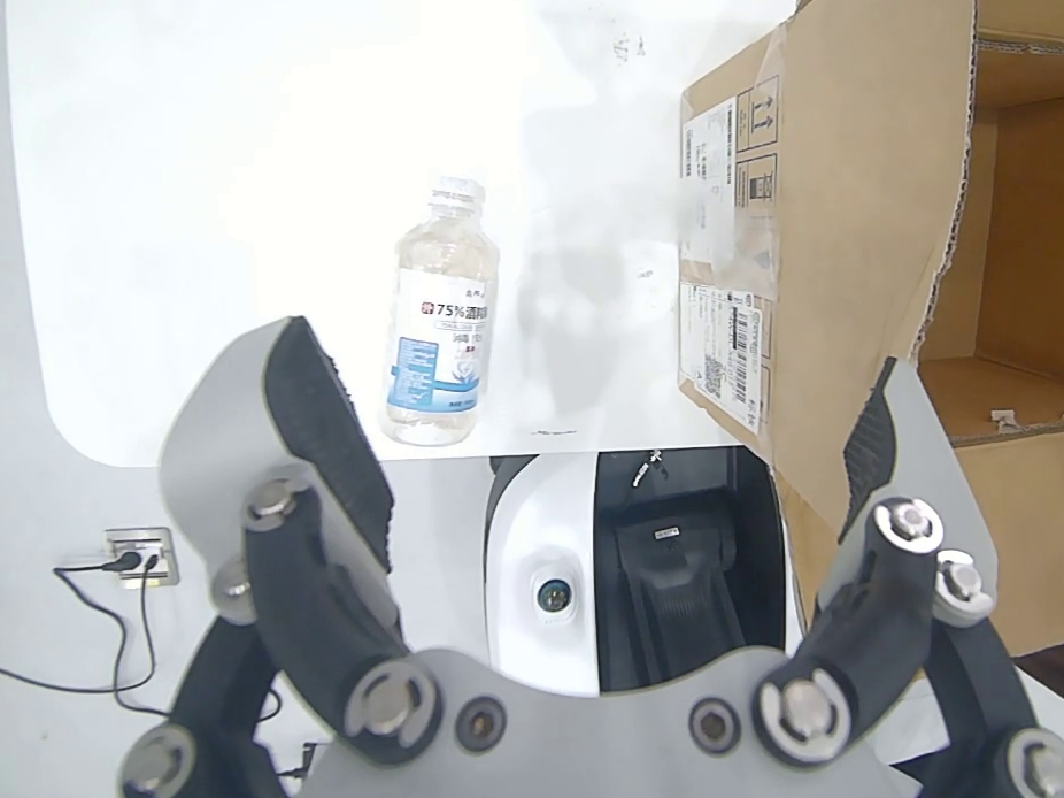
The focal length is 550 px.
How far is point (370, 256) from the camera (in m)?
0.39
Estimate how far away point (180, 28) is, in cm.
33.9
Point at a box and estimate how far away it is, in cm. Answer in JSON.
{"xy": [1035, 244], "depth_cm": 44.3}
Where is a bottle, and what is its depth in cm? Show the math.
Pixel: (444, 311)
Edge pixels: (429, 446), (456, 177)
Apparent size = √((456 - 429)² + (446 - 177)²) = 270 px
Real size ≈ 18.0 cm
Depth = focal length × real size / apparent size = 550 × 18.0 / 270 = 36.7 cm
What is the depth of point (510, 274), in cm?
41.7
